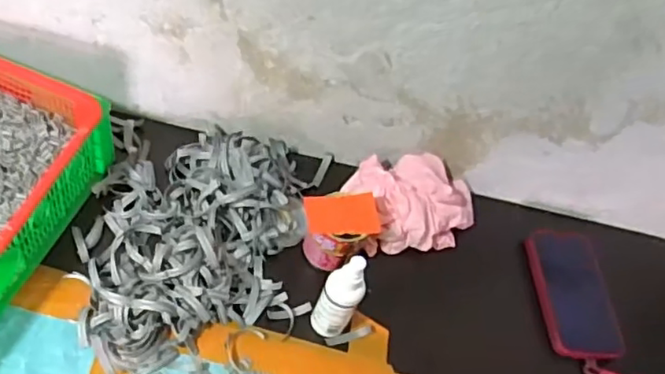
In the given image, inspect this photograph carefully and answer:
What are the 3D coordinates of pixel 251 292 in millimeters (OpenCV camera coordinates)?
(-94, 119, 662)

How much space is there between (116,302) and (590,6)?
0.532 metres

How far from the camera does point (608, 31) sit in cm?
64.1

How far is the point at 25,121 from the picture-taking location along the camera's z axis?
0.641 meters

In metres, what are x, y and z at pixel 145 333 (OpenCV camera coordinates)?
(-0.196, 0.153, 0.593)

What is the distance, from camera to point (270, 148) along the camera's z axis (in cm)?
75.6

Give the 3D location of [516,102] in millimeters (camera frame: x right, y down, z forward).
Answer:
(191, -89, 727)

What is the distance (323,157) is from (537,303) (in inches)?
12.20

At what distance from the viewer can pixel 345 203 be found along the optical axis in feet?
2.246

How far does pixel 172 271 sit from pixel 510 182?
0.446 m

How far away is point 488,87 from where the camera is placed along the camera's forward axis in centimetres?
71.0

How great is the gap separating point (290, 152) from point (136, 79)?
22.1cm

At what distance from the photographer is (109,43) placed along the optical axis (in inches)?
27.74

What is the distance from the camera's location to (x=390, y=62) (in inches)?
27.34

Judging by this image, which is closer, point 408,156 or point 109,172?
point 109,172

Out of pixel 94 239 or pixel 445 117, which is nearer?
pixel 94 239

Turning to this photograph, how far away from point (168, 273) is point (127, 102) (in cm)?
26.5

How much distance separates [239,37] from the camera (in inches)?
26.96

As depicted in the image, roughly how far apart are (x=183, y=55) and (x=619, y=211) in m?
0.564

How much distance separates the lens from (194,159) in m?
0.739

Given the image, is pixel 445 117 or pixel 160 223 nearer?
pixel 160 223
